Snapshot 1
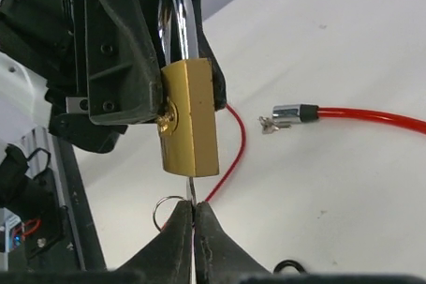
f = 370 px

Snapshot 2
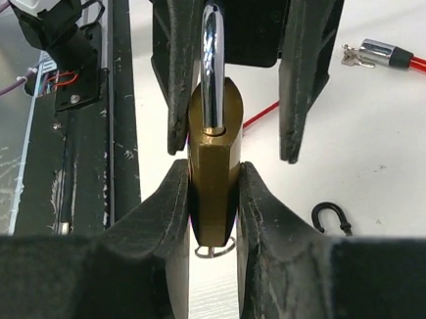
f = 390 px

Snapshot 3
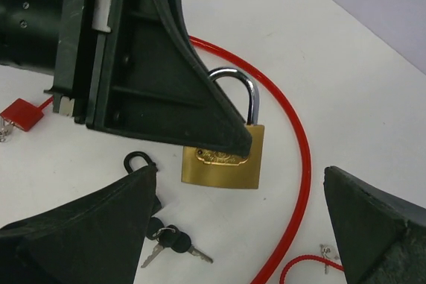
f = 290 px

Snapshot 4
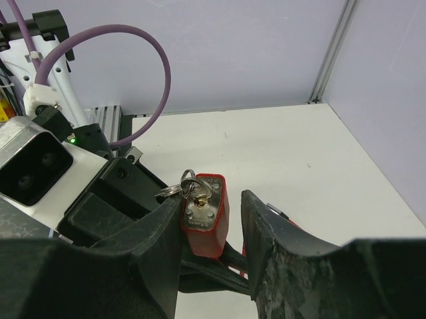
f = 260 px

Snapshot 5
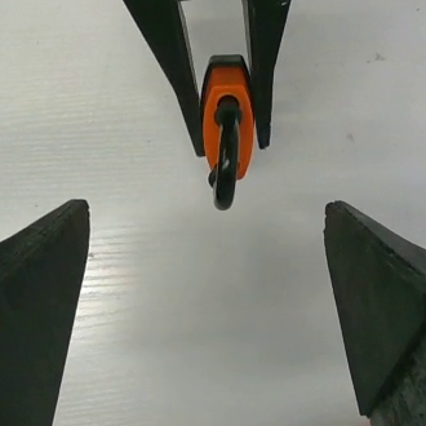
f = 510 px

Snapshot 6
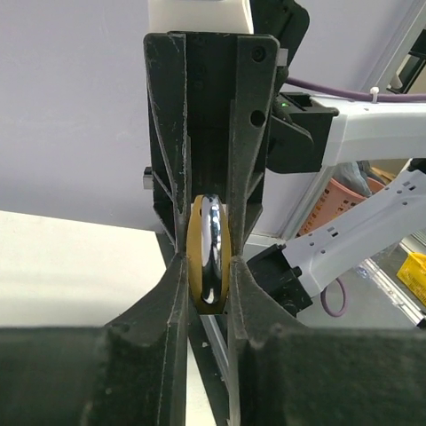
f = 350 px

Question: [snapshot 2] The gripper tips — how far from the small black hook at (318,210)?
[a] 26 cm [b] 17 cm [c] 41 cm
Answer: [a]

